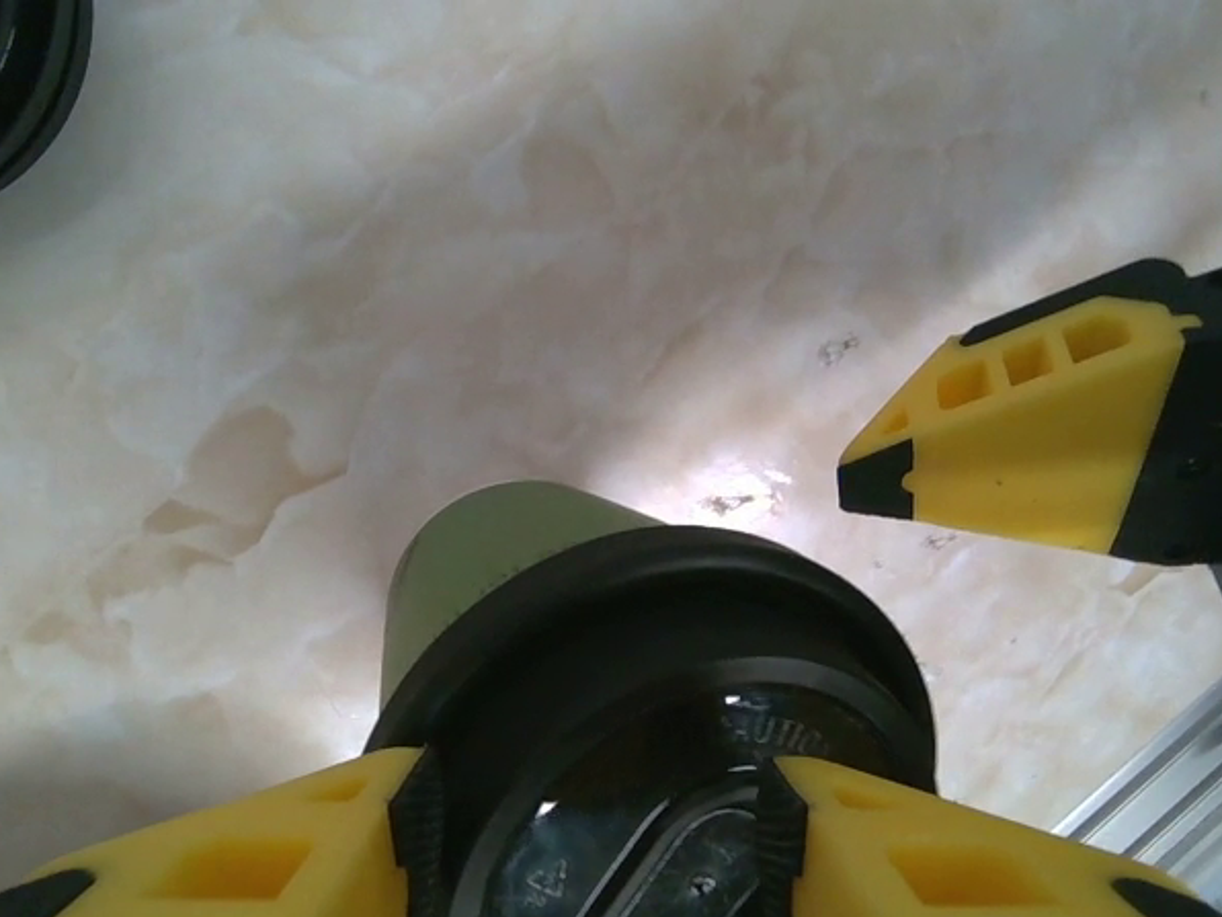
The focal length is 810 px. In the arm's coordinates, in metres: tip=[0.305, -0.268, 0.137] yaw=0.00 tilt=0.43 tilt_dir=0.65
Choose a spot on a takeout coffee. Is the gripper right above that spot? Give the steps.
Takeout coffee: pixel (650, 616)
Where the gripper would land: (602, 793)
Offset right in the picture ≈ 0.008 m
Offset up in the picture ≈ 0.018 m
Picture right, in the arm's axes = (cos(yaw), sin(yaw)) = (cos(0.00), sin(0.00)) = (1.000, 0.000)
Picture up, in the arm's axes = (-sin(yaw), cos(yaw)) = (0.000, 1.000)
Move = offset right × picture right + offset up × picture up = 0.008 × (1.000, 0.000) + 0.018 × (0.000, 1.000) = (0.008, 0.018) m
Goal = tip + move = (0.305, -0.268) + (0.008, 0.018) = (0.313, -0.250) m
Distance to move = √(0.008² + 0.018²) = 0.01970 m
Lined up (within 0.02 m)? 0.01970 < 0.02, so yes
